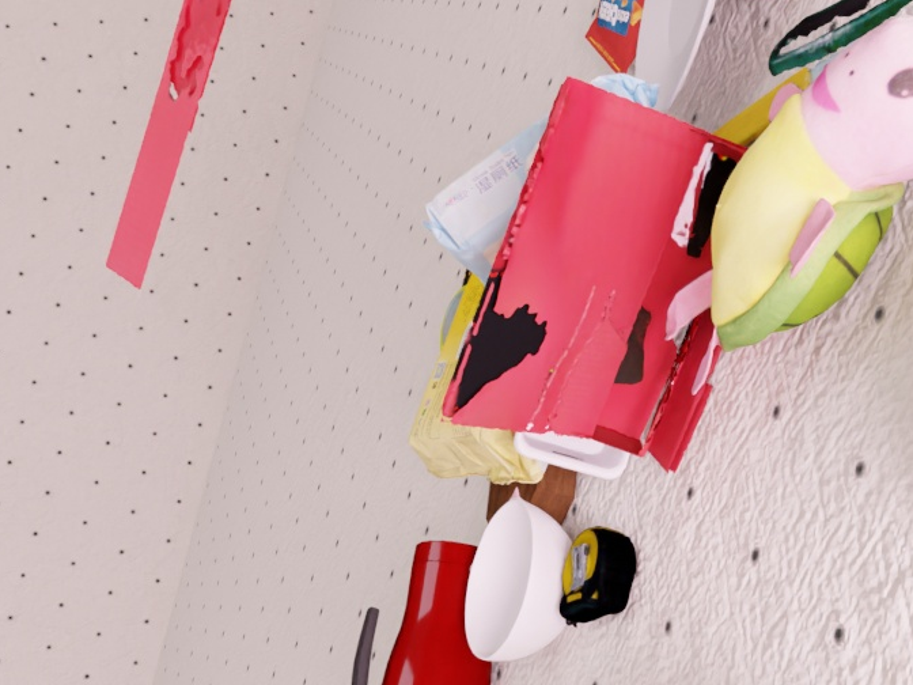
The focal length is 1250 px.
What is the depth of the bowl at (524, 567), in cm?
89.3
